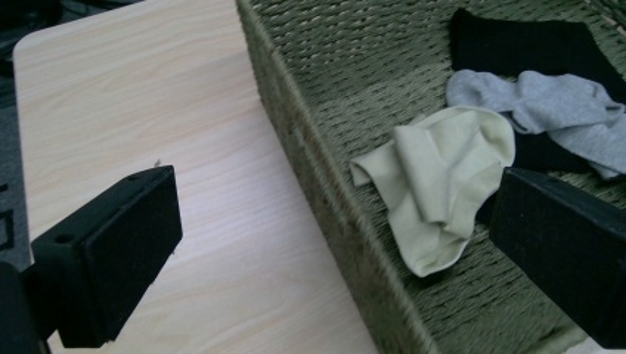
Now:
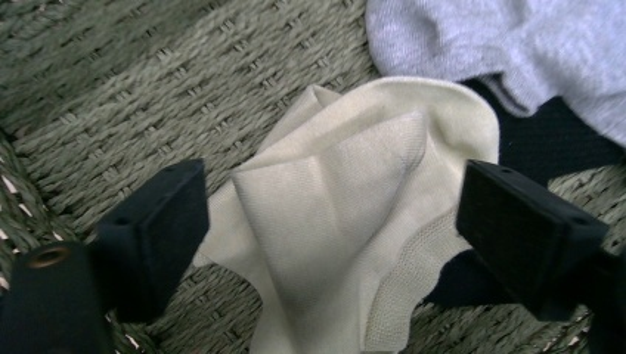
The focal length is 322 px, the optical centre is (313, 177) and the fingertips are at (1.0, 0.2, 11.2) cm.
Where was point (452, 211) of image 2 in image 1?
[493, 167]
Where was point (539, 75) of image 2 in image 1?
[532, 120]
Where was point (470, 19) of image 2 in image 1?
[495, 93]
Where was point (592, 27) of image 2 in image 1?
[554, 102]
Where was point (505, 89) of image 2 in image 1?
[514, 119]
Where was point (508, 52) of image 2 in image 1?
[515, 107]
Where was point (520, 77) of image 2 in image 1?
[522, 117]
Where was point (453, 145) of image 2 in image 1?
[492, 139]
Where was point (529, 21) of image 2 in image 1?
[523, 98]
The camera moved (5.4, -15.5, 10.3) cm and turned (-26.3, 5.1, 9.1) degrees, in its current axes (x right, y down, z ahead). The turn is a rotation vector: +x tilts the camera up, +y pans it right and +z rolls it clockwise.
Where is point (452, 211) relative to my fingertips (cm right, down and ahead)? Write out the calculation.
Same point in image 1: (493, 167)
Lens distortion: small
With the camera's turn undone = (493, 167) rotated by (26.3, -5.1, -9.1) degrees = (464, -21)
Disparity in y = -21 - 211 = -232 px
Pixels from centre = -21 - 177 = -198 px
Depth = (focal length * move down - pixels from centre * move ahead) / disparity = (322 * (-15.5) - (-198) * 10.3) / (-232) = (-4991 - (-2039.4)) / (-232) = -2951.6 / (-232) = 12.7 cm
Right of the camera = (x - centre x) * depth / focal length = (452 - 313) * 12.7 / 322 = 5.5 cm
Down from the camera = (y - centre y) * depth / focal length = (211 - 177) * 12.7 / 322 = 1.3 cm
From the fingertips = (right, down, depth) - fingertips = (5.5, 1.3, 12.7) - (1.0, 0.2, 11.2) = (4.5, 1.1, 1.5) cm
Between the fingers? maybe
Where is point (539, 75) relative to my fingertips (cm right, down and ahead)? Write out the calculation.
Same point in image 1: (532, 120)
Lens distortion: small
With the camera's turn undone = (532, 120) rotated by (26.3, -5.1, -9.1) degrees = (512, -92)
Disparity in y = -92 - 75 = -167 px
Pixels from centre = -92 - 177 = -269 px
Depth = (focal length * move down - pixels from centre * move ahead) / disparity = (322 * (-15.5) - (-269) * 10.3) / (-167) = (-4991 - (-2770.7)) / (-167) = -2220.3 / (-167) = 13.3 cm
Right of the camera ≈ 9.5 cm
Down from the camera ≈ -4.2 cm
From the fingertips = (right, down, depth) - fingertips = (9.5, -4.2, 13.3) - (1.0, 0.2, 11.2) = (8.5, -4.4, 2.1) cm
Between the fingers? no
